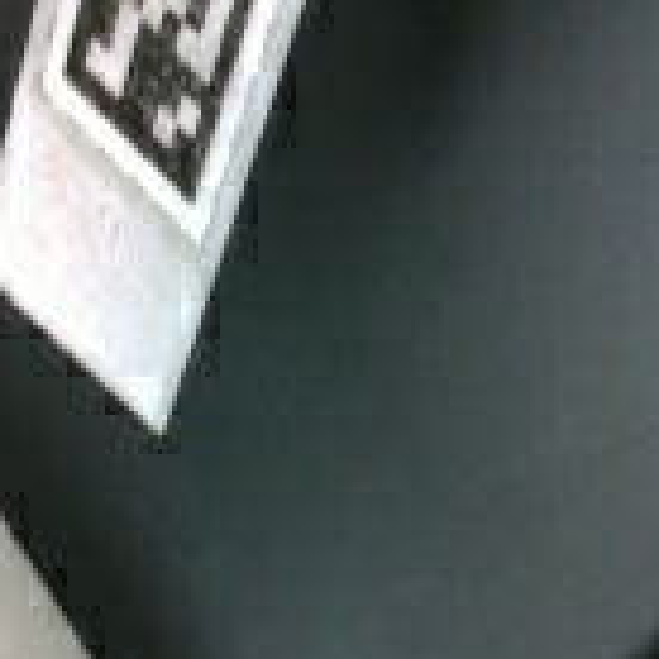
Seen from the camera, point (21, 150) lies at a depth of 10.2 centimetres.
The segment joining point (341, 112) and point (327, 145) has a length of 0.4 centimetres.
The range from the camera to point (417, 198) is 13.1 centimetres.
The real-world distance between point (570, 575) and point (21, 150) is approximately 10.7 centimetres.
Point (599, 226) lies at a distance from point (508, 198) of about 1.6 centimetres.
From the viewpoint of this photo, point (570, 575) is 14.7 centimetres away.
From where the picture was taken, point (327, 145) is about 12.9 centimetres away.
